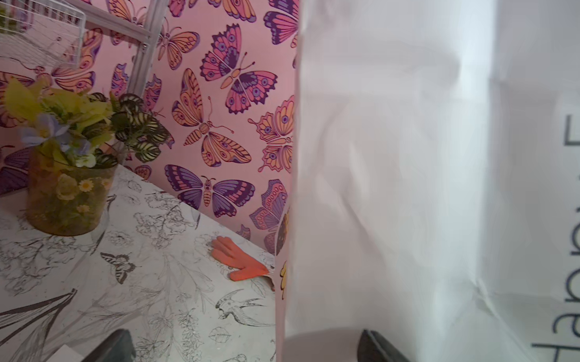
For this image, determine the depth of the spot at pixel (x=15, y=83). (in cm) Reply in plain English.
Seen from the camera, the spot at pixel (x=15, y=83) lies at a depth of 41.0 centimetres.
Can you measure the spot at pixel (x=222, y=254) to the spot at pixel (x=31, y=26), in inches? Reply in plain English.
Straight-line distance, the spot at pixel (x=222, y=254) to the spot at pixel (x=31, y=26): 23.9 inches.
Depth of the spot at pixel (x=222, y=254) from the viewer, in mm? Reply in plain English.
The z-distance from the camera to the spot at pixel (x=222, y=254) is 698 millimetres.
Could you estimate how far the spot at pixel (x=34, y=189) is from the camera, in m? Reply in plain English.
The range from the camera to the spot at pixel (x=34, y=189) is 0.445 metres.
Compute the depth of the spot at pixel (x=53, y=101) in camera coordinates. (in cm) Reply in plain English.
The spot at pixel (x=53, y=101) lies at roughly 39.4 centimetres from the camera.
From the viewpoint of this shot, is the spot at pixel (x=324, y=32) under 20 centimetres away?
yes
